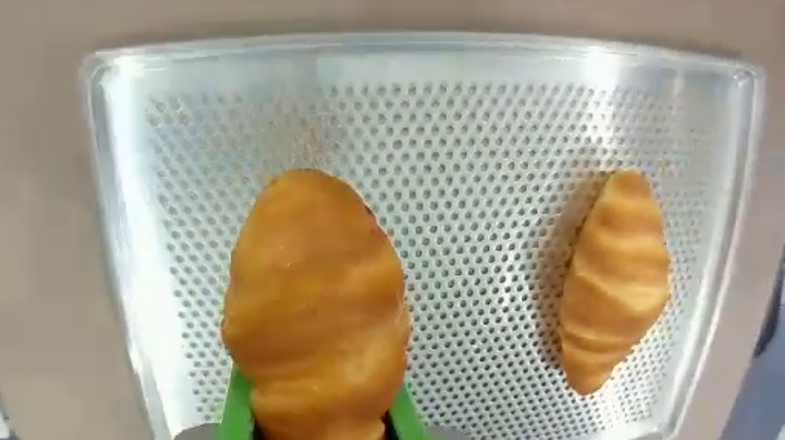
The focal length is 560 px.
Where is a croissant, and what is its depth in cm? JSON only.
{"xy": [314, 326], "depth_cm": 11.1}
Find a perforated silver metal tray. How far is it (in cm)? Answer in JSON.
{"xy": [479, 142], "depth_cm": 28.9}
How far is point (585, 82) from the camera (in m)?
0.280
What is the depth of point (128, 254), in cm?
29.6
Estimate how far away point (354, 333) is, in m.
0.112
